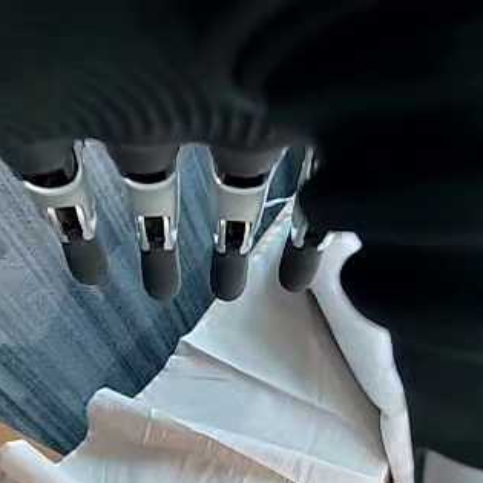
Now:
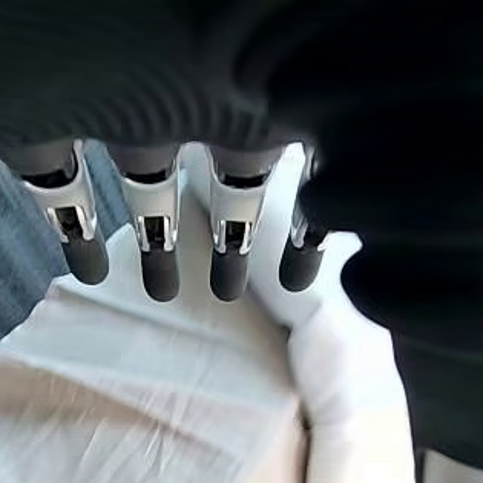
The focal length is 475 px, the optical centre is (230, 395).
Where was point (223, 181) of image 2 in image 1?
on the gripper
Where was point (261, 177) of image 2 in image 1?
on the gripper
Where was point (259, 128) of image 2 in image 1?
on the gripper
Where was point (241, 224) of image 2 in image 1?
on the gripper
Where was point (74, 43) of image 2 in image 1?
on the gripper
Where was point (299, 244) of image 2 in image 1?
on the gripper
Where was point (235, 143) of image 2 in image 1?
on the gripper
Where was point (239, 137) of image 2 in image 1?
on the gripper
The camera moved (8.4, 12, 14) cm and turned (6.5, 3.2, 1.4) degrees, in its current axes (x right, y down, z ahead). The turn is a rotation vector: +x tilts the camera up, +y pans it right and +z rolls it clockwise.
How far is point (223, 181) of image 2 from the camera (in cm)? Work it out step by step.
Same point in image 1: it moves with the camera, so can't triangulate
Depth by eye: about 12.3 cm
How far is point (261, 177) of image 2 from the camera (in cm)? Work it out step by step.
Same point in image 1: it moves with the camera, so can't triangulate
Depth by eye: about 11.5 cm
